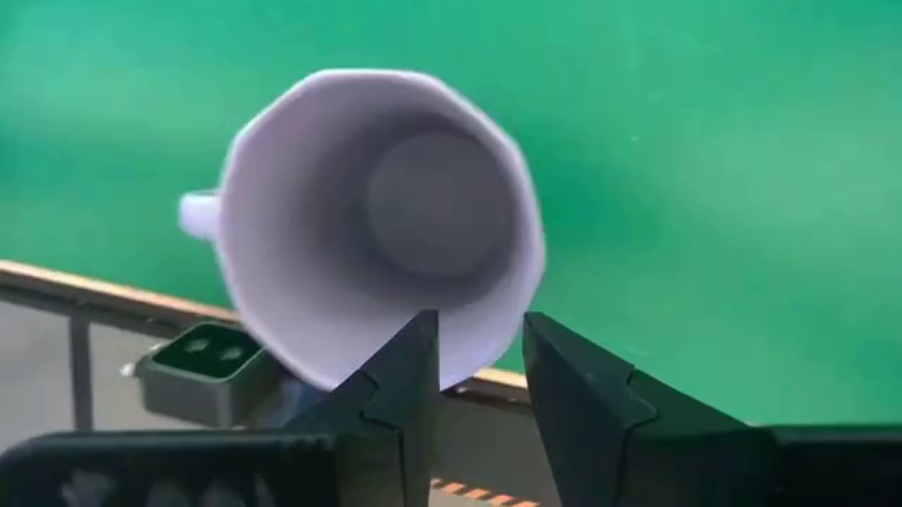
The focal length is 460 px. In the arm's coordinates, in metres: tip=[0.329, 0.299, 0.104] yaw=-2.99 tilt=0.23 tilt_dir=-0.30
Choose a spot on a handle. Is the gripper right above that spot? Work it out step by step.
Handle: at (200, 214)
Spot straight below the gripper: (517, 250)
Error right in the picture ≈ -0.094 m
Error up in the picture ≈ 0.021 m
Picture right, in the arm's axes = (cos(yaw), sin(yaw)) = (cos(-2.99), sin(-2.99)) = (-0.989, -0.151)
Picture up, in the arm's axes = (-sin(yaw), cos(yaw)) = (0.151, -0.989)
Move = error right × picture right + error up × picture up = -0.094 × (-0.989, -0.151) + 0.021 × (0.151, -0.989) = (0.096, -0.007) m
Target = tip + move = (0.329, 0.299) + (0.096, -0.007) = (0.425, 0.292) m
Distance to move = √(0.096² + (-0.007)²) = 0.096 m
Lined up (within 0.02 m)? 0.096 ≥ 0.02, so no
